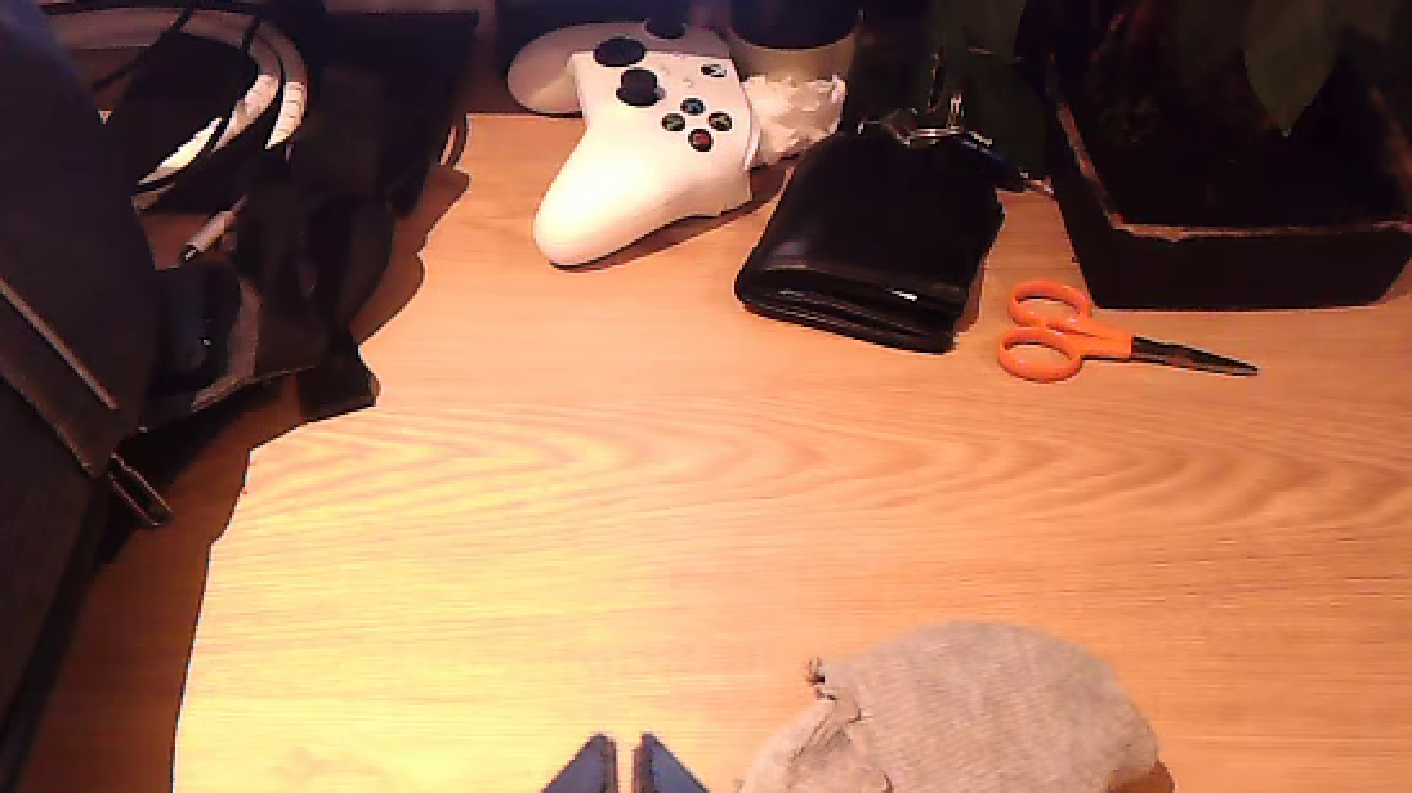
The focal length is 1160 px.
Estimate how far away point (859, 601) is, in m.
0.393
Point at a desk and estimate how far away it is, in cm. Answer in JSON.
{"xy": [534, 547], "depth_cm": 41.9}
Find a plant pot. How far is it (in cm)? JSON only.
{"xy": [1232, 189], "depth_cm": 44.9}
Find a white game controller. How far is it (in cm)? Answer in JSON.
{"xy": [655, 148], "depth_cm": 49.5}
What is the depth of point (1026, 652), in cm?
32.6
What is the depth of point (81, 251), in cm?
35.2
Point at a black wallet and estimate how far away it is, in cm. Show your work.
Location: (872, 235)
Opposite edges: (784, 193), (984, 267)
Apparent span = √((984 − 784)² + (267 − 193)²) = 213 px
Real span ≈ 8.9 cm
Depth = focal length × real span ÷ apparent span = 1160 × 8.9 ÷ 213 = 48.5 cm
